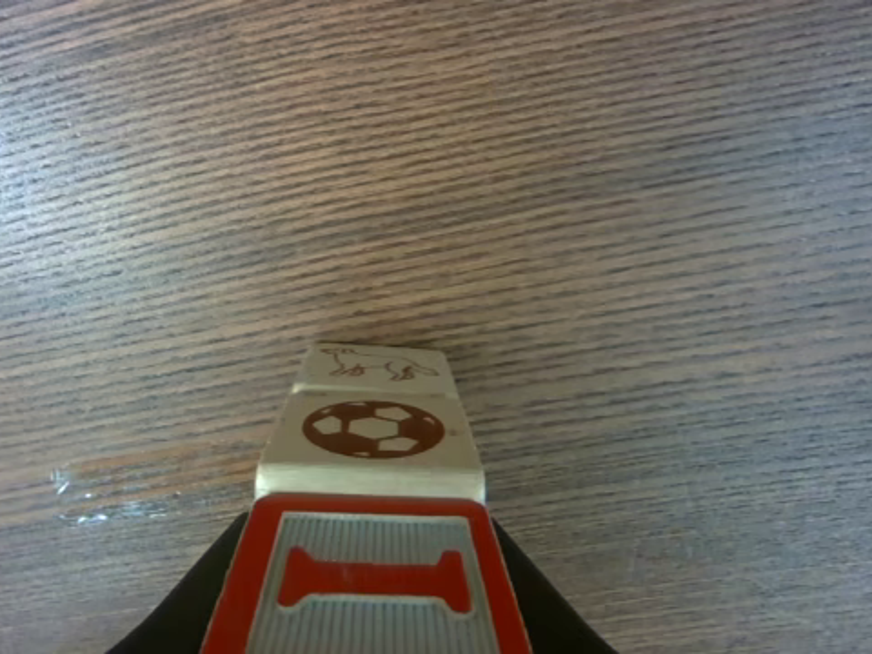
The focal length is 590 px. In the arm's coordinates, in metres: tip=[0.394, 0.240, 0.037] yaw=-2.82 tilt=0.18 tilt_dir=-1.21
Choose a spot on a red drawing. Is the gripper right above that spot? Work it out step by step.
Red drawing: at (369, 429)
Where the gripper would land: (369, 421)
Gap right in the image: about 0.000 m
Gap up in the image: about 0.016 m
Image right, in the arm's axes = (cos(yaw), sin(yaw)) = (cos(-2.82), sin(-2.82)) = (-0.949, -0.316)
Image up, in the arm's axes = (-sin(yaw), cos(yaw)) = (0.316, -0.949)
Move = gap right * image right + gap up * image up = 0.000 * (-0.949, -0.316) + 0.016 * (0.316, -0.949) = (0.005, -0.015) m
Goal = tip + move = (0.394, 0.240) + (0.005, -0.015) = (0.399, 0.225) m
Length of the move = sqrt(0.005^2 + (-0.015)^2) = 0.016 m
Lined up (within 0.02 m)? 0.016 < 0.02, so yes
